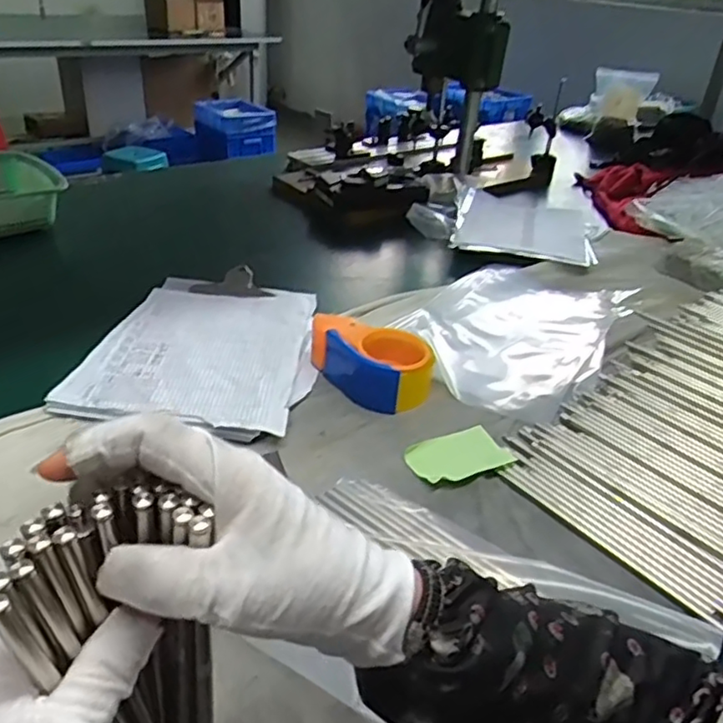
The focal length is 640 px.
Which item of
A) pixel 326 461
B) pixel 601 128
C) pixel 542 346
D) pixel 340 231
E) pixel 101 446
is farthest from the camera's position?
pixel 601 128

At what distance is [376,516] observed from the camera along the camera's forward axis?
1.777ft

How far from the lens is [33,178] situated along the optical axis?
110.2 centimetres

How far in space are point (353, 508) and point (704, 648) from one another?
271 millimetres

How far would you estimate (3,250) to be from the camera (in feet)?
3.476

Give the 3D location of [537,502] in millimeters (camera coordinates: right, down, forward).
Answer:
(161, 129, 582)

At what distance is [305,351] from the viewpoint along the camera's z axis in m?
0.755

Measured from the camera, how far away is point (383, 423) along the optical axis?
0.668 meters

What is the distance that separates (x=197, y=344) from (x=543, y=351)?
0.438 m

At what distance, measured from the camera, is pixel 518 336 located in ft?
2.823

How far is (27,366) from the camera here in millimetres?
1117

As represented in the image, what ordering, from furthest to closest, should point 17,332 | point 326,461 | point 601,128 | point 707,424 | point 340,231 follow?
point 601,128 → point 340,231 → point 17,332 → point 707,424 → point 326,461

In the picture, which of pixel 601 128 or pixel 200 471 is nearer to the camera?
pixel 200 471

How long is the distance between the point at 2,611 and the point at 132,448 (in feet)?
0.206

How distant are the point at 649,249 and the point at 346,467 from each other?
795 mm

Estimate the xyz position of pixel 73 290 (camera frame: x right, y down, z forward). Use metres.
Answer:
(-0.513, -0.127, 1.131)

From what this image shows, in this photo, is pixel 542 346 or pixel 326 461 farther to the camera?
pixel 542 346

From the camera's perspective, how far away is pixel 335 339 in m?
0.705

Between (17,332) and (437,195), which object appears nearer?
(17,332)

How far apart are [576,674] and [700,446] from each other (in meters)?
0.463

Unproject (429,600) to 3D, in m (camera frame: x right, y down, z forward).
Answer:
(0.027, 0.094, 0.250)

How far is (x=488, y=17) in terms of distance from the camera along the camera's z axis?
119.3 centimetres

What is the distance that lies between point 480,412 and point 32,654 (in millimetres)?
531
